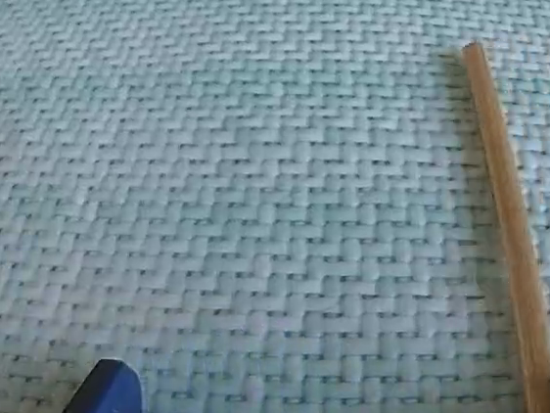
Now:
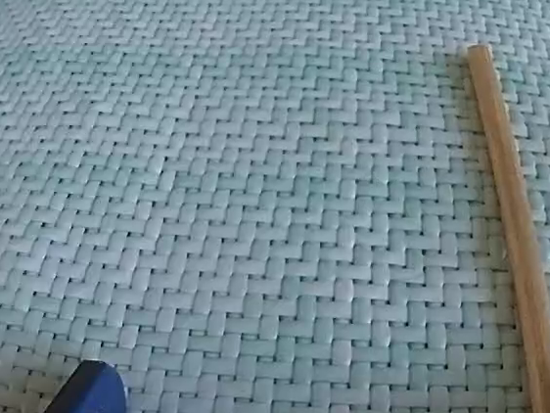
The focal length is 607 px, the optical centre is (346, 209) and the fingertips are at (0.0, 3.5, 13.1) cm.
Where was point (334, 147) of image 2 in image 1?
[285, 152]
